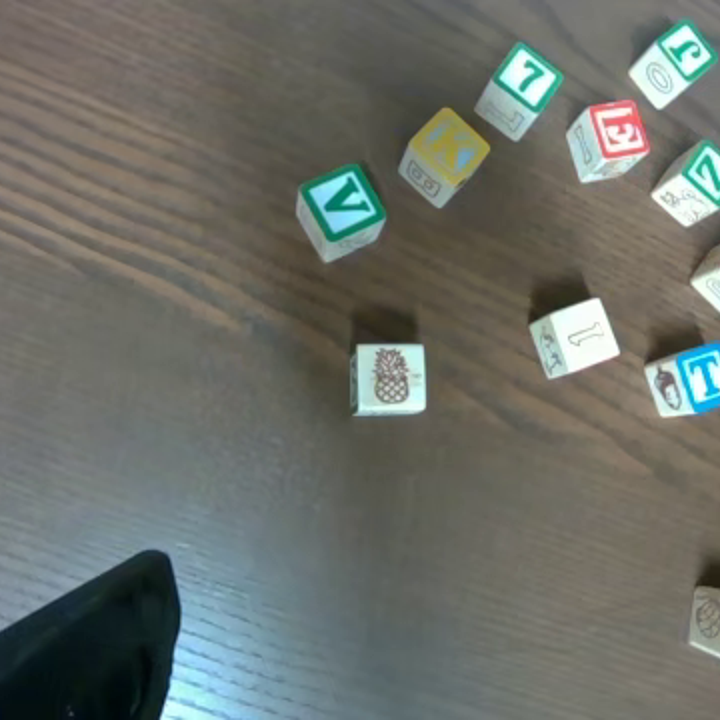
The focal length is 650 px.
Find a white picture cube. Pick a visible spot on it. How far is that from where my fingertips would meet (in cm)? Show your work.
Where the fingertips would meet: at (452, 591), depth: about 9.5 cm
White picture cube: at (577, 343), depth: about 31.4 cm
Forward = object depth - fingertip depth = 31.4 - 9.5 = 21.9 cm
Right of the fingertips: about 5.8 cm
Down from the fingertips: about -4.2 cm
Straight-line distance = sqrt(forward^2 + right^2 + down^2) = sqrt(21.9^2 + 5.8^2 + (-4.2)^2) = 23.0 cm
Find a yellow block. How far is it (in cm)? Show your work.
Pixel: (447, 143)
Opposite edges: (427, 125), (476, 169)
Apparent size = sqrt((476 - 427)^2 + (169 - 125)^2) = 66 px
Real size: about 3.1 cm
Distance from the camera = focal length * real size / apparent size = 650 * 3.1 / 66 = 30.5 cm
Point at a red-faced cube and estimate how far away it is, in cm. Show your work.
Pixel: (607, 137)
Opposite edges: (572, 152), (643, 128)
Apparent size = sqrt((643 - 572)^2 + (152 - 128)^2) = 75 px
Real size: about 3.8 cm
Distance from the camera = focal length * real size / apparent size = 650 * 3.8 / 75 = 32.9 cm
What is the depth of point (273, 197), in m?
0.316
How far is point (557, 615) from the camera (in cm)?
32.3
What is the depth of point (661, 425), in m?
0.355
